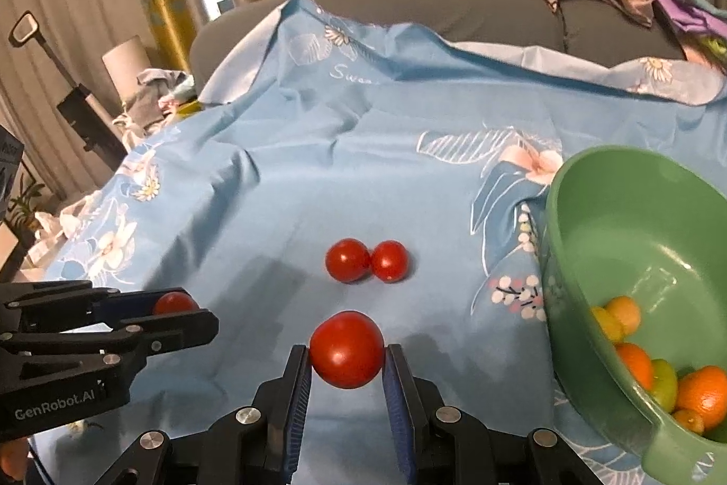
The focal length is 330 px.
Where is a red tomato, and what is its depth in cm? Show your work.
Pixel: (346, 347)
Edges: (318, 374), (377, 327)
Size in the image = sqrt((377 - 318)^2 + (374 - 327)^2) = 75 px
True size ≈ 2.7 cm
Depth = focal length * true size / size in the image = 330 * 2.7 / 75 = 11.9 cm
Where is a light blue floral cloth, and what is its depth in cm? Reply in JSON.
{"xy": [373, 135], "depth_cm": 30.2}
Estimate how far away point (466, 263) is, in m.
0.219
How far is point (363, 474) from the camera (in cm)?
13.2
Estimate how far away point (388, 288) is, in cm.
21.9
